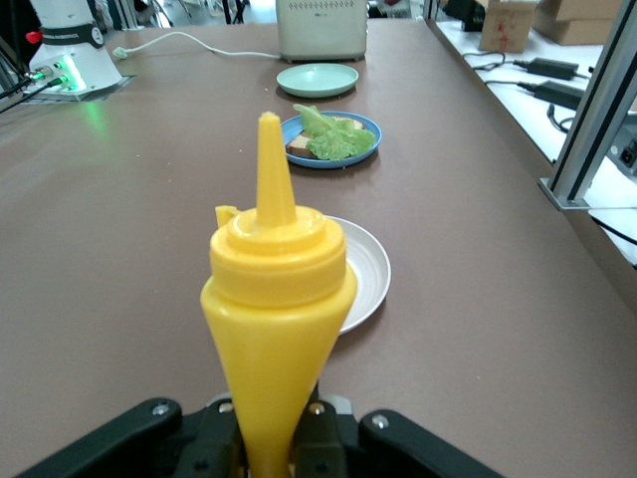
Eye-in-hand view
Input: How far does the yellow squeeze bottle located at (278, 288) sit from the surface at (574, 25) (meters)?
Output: 1.471 m
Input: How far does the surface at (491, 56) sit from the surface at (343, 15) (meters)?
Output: 0.451 m
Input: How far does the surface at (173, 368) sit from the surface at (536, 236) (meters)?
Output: 0.471 m
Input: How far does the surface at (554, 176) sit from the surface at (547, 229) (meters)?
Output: 0.095 m
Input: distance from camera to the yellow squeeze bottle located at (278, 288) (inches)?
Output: 3.7 in
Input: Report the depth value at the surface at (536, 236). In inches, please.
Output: 20.0 in
